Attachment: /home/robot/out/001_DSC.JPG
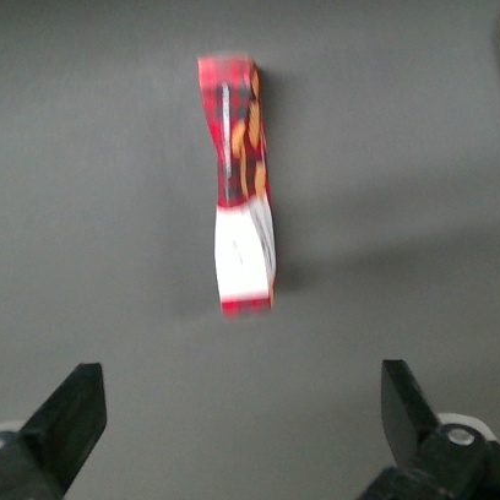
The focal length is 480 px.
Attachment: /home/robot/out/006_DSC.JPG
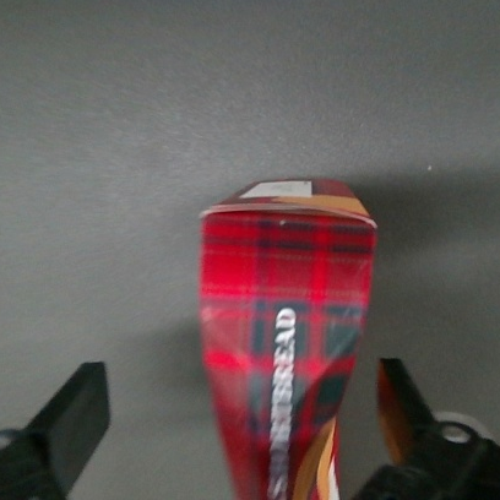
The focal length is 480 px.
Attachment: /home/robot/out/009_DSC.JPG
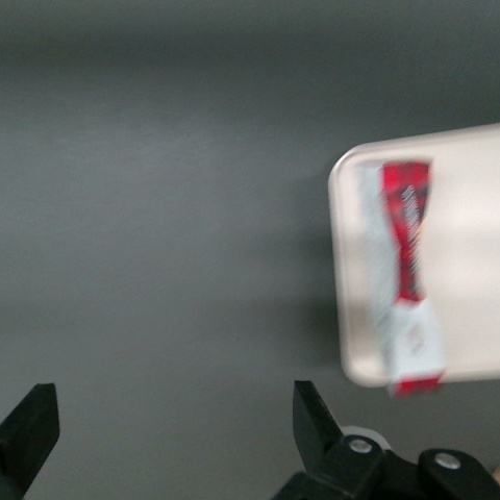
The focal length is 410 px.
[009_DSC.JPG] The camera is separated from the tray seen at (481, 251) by 42.2 cm.
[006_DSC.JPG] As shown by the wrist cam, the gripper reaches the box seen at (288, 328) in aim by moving up.
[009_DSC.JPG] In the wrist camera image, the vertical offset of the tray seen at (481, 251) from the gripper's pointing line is 1.3 cm up.
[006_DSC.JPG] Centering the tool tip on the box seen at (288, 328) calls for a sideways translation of 1.5 cm right.
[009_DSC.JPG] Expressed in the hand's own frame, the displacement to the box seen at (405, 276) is 19.2 cm right, 0.2 cm up and 19.2 cm forward.
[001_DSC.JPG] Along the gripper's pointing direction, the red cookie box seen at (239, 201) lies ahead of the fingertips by 22.1 cm.
